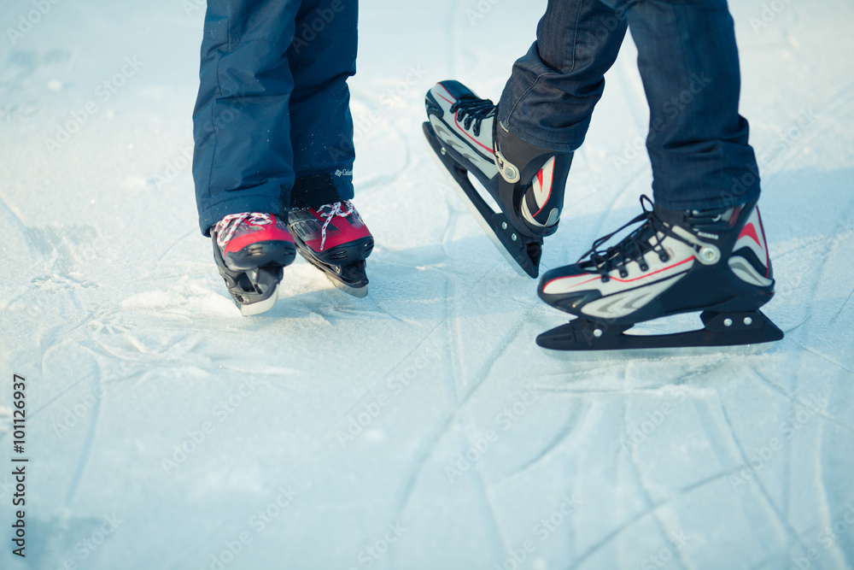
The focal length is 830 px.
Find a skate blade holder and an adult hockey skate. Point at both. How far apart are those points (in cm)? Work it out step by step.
Skate blade holder: at (669, 342), depth ≈ 106.4 cm
Adult hockey skate: at (668, 282), depth ≈ 101.4 cm
Offset across the image ≈ 7.9 cm
Depth offset = 106.4 - 101.4 = 5.0 cm
Straight-line distance = √(offset across the image² + depth offset²) = √(7.9² + 5.0²) = 9.3 cm
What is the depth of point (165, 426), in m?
0.965
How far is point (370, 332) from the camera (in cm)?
114.0
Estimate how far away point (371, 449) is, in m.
0.941
